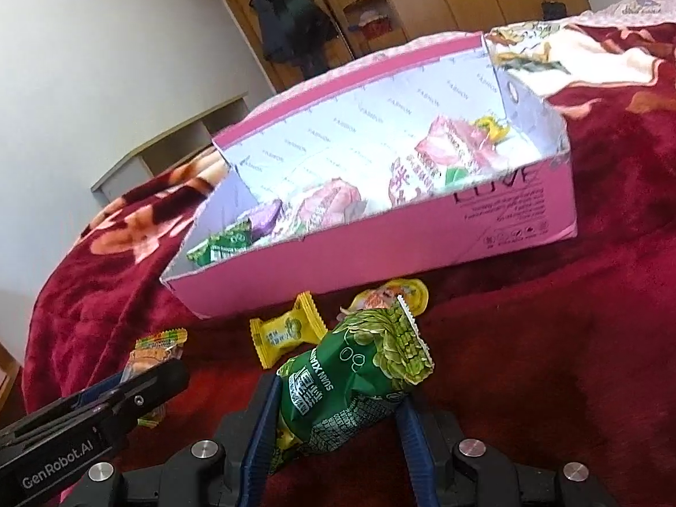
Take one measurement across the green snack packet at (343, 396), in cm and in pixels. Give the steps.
Real size ~ 2.9 cm
Edge pixels: (313, 349), (364, 428)
Apparent size = sqrt((364 - 313)**2 + (428 - 349)**2) = 94 px
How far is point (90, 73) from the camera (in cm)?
135.7
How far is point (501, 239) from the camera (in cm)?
17.0
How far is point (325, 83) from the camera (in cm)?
27.0
